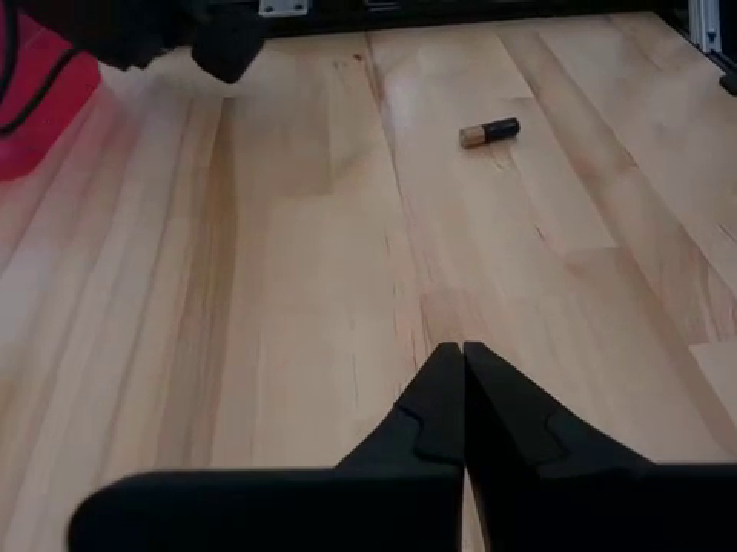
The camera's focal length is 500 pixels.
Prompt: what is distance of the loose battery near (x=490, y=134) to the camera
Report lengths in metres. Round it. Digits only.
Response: 0.38

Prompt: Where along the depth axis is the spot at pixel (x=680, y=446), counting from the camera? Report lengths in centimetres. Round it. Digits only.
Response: 22

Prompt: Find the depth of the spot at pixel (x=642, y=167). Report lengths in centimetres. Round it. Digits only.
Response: 36

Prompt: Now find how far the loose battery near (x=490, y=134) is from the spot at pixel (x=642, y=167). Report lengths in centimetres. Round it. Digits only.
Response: 12

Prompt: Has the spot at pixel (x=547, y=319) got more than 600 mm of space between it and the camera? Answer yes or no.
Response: no

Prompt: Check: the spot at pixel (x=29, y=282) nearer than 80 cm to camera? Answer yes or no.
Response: yes

